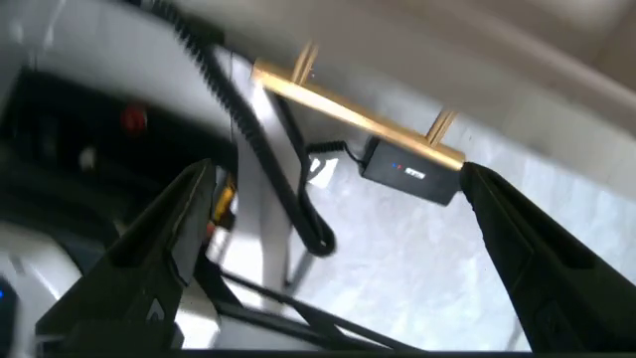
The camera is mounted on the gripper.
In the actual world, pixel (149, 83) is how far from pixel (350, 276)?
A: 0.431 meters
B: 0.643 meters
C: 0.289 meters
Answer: B: 0.643 meters
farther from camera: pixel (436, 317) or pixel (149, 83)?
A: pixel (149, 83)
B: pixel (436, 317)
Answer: B: pixel (436, 317)
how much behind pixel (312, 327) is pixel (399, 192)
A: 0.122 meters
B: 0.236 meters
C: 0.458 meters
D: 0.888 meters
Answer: C: 0.458 meters
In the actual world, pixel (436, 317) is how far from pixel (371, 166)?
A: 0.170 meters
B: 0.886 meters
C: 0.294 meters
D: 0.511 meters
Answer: D: 0.511 meters
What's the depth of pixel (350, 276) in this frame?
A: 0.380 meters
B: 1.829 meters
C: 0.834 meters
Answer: C: 0.834 meters
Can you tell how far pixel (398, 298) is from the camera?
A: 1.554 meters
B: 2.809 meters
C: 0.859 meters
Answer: C: 0.859 meters
